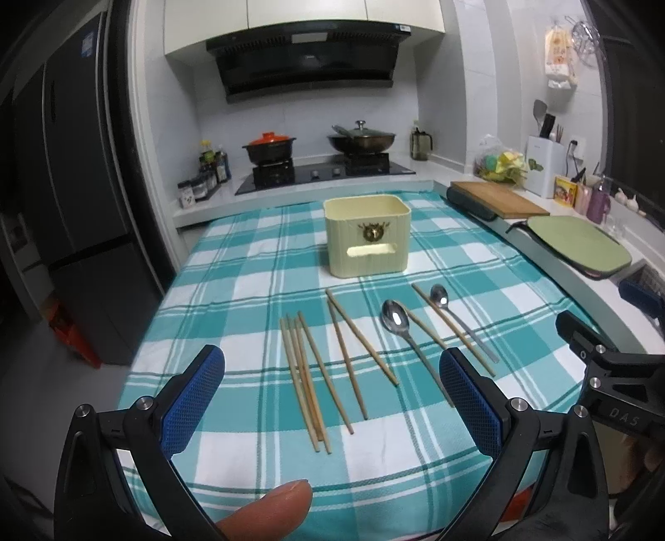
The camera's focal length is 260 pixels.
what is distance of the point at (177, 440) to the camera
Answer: approximately 2.4 in
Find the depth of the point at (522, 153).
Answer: approximately 30.2 in
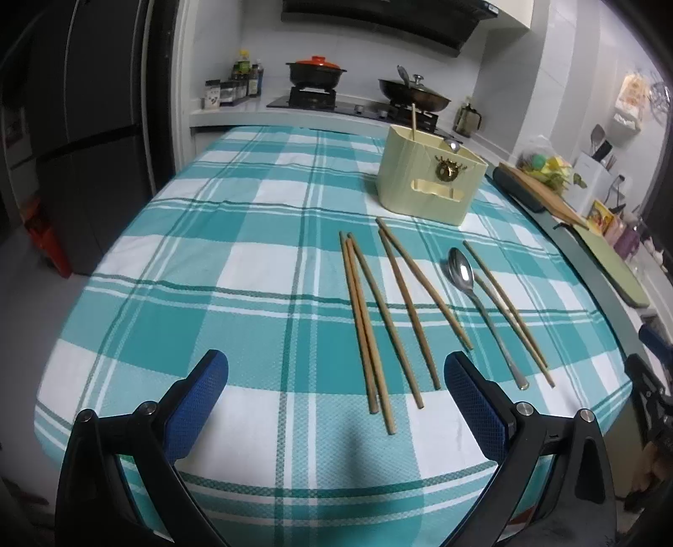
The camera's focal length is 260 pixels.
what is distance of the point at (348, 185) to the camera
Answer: approximately 17.5 in
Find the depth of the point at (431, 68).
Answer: approximately 37.4 in
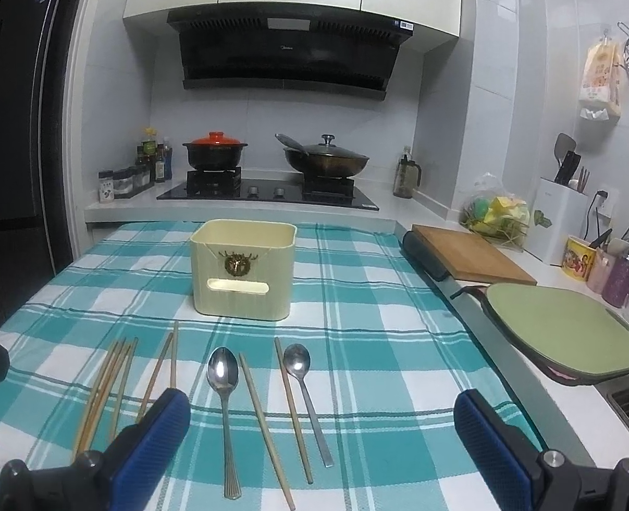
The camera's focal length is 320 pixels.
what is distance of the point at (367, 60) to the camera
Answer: approximately 44.1 in
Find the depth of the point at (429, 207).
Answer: approximately 46.9 in
